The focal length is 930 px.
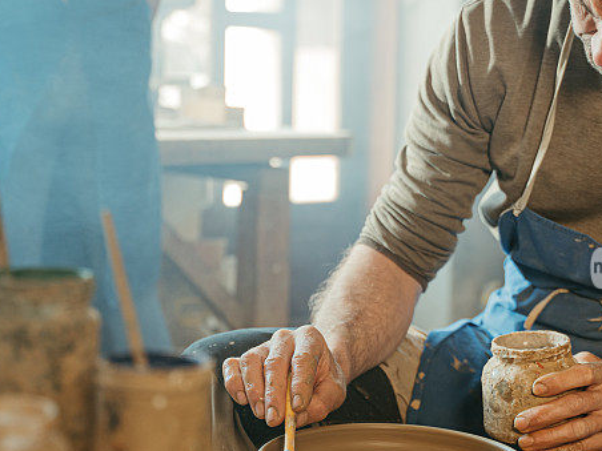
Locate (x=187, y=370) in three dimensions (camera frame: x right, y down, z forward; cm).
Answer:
(-8, 11, 70)

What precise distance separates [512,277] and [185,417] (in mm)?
1248

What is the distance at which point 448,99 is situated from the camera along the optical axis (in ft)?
5.96

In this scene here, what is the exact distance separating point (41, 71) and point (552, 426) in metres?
1.71

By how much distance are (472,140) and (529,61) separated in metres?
0.18

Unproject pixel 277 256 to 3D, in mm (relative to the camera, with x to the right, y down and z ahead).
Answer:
(-89, 119, 3614)

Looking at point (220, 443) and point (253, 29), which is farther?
point (253, 29)

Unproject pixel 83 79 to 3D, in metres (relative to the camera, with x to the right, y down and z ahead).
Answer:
(-0.59, -0.40, 2.59)

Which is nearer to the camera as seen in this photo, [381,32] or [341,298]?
[341,298]

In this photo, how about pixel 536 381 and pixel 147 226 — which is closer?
pixel 536 381

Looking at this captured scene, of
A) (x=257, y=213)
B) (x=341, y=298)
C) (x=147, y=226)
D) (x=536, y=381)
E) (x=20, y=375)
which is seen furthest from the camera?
(x=257, y=213)

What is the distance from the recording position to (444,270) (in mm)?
4227

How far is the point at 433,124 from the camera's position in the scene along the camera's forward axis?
6.06ft

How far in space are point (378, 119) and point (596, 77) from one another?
3086mm

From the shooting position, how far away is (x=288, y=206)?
361 cm

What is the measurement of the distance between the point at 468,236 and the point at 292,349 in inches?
115

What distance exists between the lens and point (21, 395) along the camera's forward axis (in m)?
0.72

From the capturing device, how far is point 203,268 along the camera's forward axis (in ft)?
11.7

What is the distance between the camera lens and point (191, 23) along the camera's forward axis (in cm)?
427

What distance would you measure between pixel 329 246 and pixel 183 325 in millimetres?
1045

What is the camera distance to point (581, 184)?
1707 millimetres

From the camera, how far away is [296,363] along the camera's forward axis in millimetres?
1367

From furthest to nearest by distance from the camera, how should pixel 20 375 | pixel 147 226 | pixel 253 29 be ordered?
pixel 253 29, pixel 147 226, pixel 20 375
